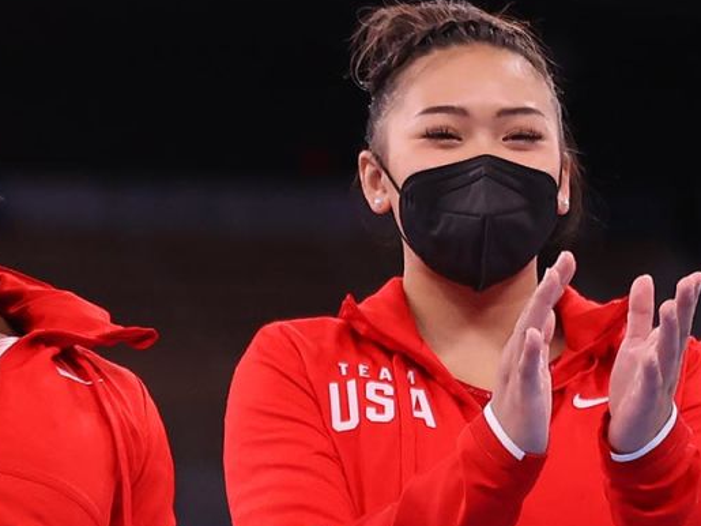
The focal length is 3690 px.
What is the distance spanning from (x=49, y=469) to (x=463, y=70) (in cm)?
86

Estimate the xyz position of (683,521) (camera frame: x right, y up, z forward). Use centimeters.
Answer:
(32, -25, 356)

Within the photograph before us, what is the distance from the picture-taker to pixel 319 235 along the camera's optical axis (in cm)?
2029

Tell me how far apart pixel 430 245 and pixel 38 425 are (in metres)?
0.60

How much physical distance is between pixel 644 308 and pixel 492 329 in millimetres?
695

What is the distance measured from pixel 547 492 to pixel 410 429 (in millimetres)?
196

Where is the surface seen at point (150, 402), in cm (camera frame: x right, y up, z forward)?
(-23, -16, 418)

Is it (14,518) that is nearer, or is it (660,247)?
(14,518)

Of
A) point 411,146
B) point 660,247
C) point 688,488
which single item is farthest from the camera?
point 660,247

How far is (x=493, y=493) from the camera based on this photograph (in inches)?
135

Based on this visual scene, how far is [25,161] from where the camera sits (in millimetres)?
18915

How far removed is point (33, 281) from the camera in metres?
4.20

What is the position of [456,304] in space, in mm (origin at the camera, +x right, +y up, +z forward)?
(123, -48, 4305)

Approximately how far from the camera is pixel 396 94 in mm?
4407

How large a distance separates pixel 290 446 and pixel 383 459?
119 mm

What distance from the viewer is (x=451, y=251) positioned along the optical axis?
13.5 feet

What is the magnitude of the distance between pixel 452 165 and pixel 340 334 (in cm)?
32

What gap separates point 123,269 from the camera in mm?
20021

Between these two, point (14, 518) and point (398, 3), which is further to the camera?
point (398, 3)

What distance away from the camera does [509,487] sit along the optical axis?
344cm

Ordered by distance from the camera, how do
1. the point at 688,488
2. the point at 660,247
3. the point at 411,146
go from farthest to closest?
the point at 660,247 > the point at 411,146 > the point at 688,488

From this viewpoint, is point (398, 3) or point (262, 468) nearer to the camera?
point (262, 468)

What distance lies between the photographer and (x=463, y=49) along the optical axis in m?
4.34
